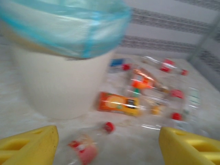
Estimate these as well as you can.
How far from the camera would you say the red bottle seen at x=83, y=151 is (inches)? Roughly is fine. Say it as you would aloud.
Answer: twelve inches
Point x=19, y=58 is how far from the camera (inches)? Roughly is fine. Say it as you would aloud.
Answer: ten inches
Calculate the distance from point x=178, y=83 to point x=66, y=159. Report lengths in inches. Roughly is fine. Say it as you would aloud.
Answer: twenty-three inches
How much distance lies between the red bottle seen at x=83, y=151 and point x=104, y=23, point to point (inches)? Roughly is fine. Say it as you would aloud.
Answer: ten inches
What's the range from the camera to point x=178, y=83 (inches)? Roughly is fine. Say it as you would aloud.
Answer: twenty-six inches
